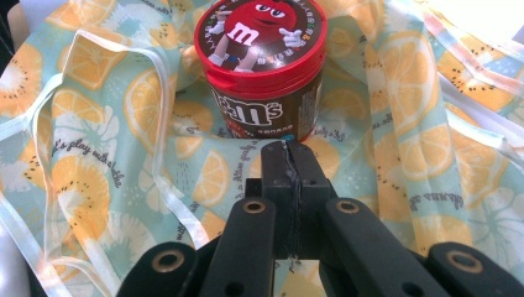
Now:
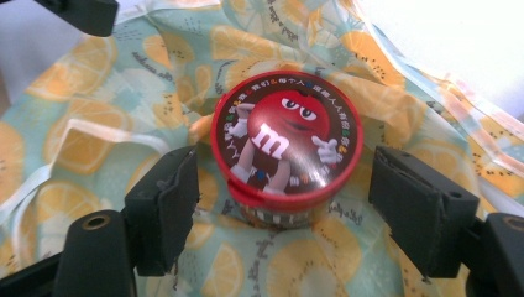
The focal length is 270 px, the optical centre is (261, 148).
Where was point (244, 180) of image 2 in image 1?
[218, 63]
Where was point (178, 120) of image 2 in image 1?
[172, 44]
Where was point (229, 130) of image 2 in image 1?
[209, 30]
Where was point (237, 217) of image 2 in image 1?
[228, 137]
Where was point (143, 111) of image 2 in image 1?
[142, 34]
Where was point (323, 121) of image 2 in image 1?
[290, 18]
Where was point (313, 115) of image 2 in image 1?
[282, 14]
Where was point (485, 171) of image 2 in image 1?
[467, 88]
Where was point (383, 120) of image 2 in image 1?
[347, 14]
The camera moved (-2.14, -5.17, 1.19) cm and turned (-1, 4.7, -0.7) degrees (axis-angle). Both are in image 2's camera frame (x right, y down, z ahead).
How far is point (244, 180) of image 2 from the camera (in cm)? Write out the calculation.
Match in image 1: (218, 63)
Lens distortion: small
With the camera's turn undone = (218, 63) rotated by (1, -4.7, 0.7) degrees = (196, 56)
Shift in y = 56 − 180 = -124 px
Pixels from centre = 56 − 148 = -92 px
Depth = (focal length × move down − pixels from centre × move ahead) / shift = (270 × (-5.17) − (-92) × 1.19) / (-124) = (-1395.9 − (-109.48)) / (-124) = -1286.42 / (-124) = 10.4 cm
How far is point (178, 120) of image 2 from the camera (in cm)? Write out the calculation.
Match in image 1: (172, 44)
Lens distortion: small
With the camera's turn undone = (172, 44) rotated by (1, -4.7, 0.7) degrees = (147, 34)
Shift in y = 34 − 120 = -86 px
Pixels from centre = 34 − 148 = -114 px
Depth = (focal length × move down − pixels from centre × move ahead) / shift = (270 × (-5.17) − (-114) × 1.19) / (-86) = (-1395.9 − (-135.66)) / (-86) = -1260.24 / (-86) = 14.7 cm
